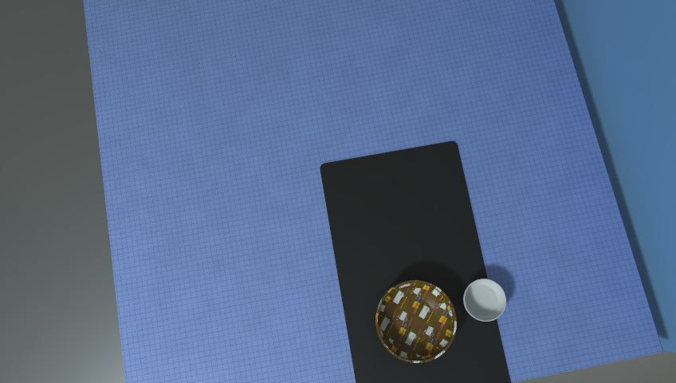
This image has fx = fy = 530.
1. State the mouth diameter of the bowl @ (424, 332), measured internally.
0.151 m
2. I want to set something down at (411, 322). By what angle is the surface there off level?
0 deg
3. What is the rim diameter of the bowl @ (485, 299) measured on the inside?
0.081 m
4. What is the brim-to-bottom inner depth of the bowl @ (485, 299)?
0.025 m
